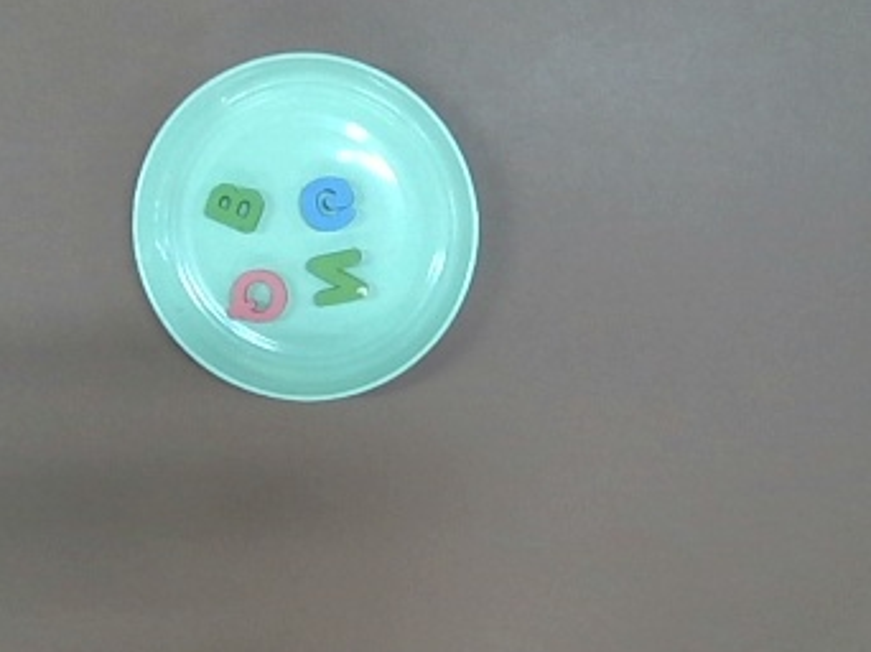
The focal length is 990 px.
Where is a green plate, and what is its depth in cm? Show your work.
Location: (304, 207)
Edges: (133, 226), (477, 226)
Apparent size = 477 - 133 = 344 px
Physical size ≈ 19.8 cm
Depth = focal length · physical size / apparent size = 990 · 19.8 / 344 = 57.0 cm
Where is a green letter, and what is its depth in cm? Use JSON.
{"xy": [327, 266], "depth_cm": 58.9}
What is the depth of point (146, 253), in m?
0.57
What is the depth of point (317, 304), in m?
0.59
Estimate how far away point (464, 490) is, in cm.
61.3
